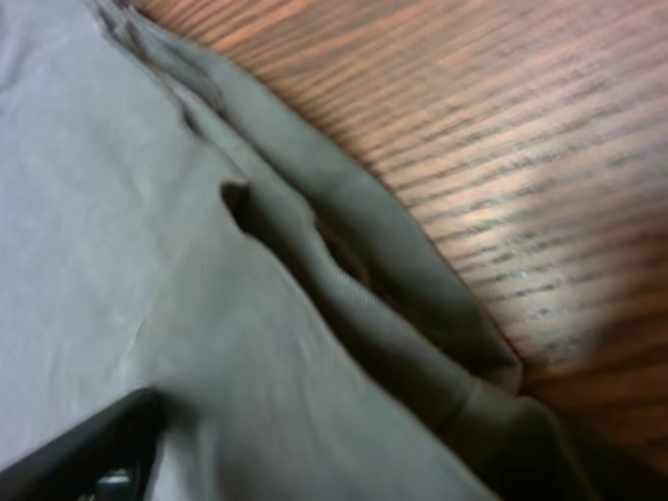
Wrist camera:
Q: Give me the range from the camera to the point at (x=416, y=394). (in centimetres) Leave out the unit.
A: 9.7
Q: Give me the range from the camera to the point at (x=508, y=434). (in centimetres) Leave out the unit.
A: 9.2
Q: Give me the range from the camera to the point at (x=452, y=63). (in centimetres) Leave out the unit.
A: 10.6
